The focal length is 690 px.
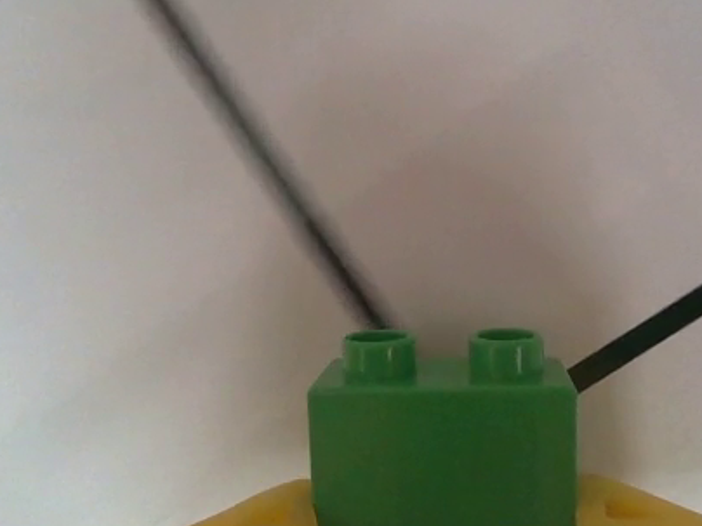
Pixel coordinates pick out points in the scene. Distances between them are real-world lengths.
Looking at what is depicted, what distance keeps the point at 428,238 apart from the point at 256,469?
0.149 feet

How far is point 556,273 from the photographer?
3.84 inches

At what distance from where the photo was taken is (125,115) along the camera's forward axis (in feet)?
0.357

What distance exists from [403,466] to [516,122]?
51 millimetres

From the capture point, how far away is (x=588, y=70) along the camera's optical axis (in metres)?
0.094

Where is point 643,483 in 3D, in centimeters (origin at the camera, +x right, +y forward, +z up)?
(4.4, 9.7, -3.3)

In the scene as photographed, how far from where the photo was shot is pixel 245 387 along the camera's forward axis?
10.9 cm

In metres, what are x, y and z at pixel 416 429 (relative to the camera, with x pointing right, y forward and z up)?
(0.008, 0.078, -0.019)

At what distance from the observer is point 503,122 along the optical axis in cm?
9.7

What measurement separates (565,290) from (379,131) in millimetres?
36

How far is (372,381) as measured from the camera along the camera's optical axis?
0.083m

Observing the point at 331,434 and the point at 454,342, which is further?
the point at 454,342

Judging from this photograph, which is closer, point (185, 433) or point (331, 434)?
point (331, 434)

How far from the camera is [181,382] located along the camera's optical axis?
0.111 meters

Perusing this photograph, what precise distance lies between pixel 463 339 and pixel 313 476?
0.033 m

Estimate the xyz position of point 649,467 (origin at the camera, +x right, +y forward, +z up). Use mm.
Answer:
(44, 97, -30)

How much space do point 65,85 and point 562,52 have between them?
0.246 feet

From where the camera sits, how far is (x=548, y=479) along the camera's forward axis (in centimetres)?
7.6

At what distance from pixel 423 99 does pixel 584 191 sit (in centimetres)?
2.7

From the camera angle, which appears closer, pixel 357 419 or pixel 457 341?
pixel 357 419

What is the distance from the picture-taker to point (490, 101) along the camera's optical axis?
3.83 inches
